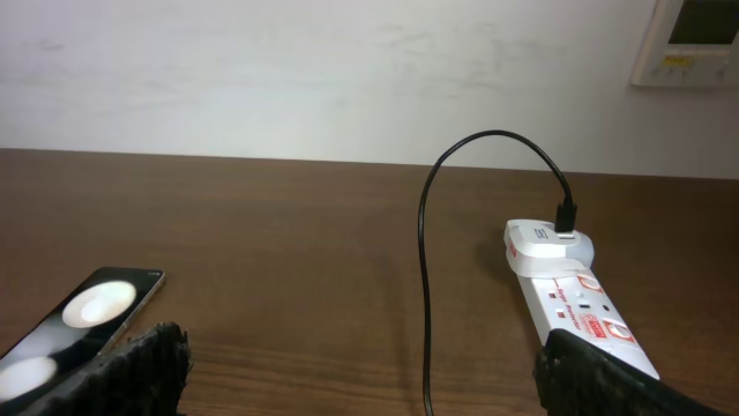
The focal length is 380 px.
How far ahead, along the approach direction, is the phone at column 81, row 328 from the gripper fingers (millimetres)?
Something like 164 millimetres.

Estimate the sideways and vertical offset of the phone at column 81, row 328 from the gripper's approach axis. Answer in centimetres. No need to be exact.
It's 24 centimetres left and 15 centimetres down in the gripper's frame.

